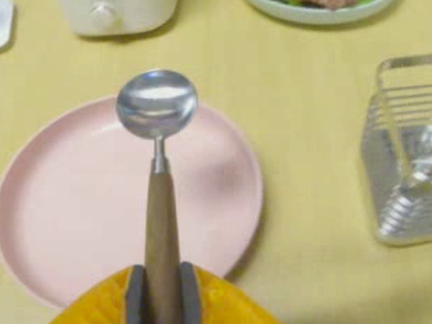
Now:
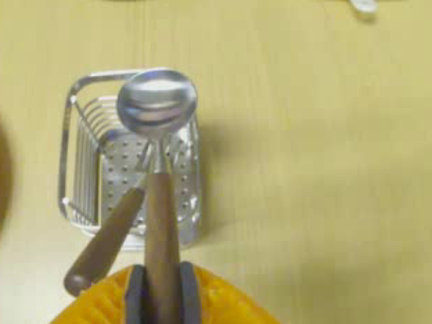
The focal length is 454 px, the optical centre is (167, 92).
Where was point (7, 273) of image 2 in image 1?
[277, 290]
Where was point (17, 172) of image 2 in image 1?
[272, 186]
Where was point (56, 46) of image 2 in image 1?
[279, 71]
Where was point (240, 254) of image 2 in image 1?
out of view
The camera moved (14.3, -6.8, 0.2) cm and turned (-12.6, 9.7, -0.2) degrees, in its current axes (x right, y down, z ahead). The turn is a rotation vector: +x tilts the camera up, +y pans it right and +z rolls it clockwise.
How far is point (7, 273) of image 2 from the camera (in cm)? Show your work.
Match in image 1: (277, 290)
Lens distortion: too large to triangulate
Estimated depth ≈ 29.9 cm
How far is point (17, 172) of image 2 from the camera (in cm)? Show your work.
Match in image 1: (272, 186)
Lens distortion: too large to triangulate
Estimated depth ≈ 34.9 cm
